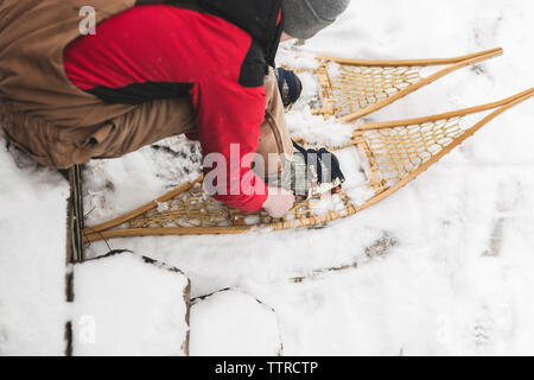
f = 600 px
To fit around the wooden snowshoe located at <376, 159>, the fingers should spread 0.9 ft.
The span of the wooden snowshoe located at <376, 159> along its longest direction is 5.0 ft.
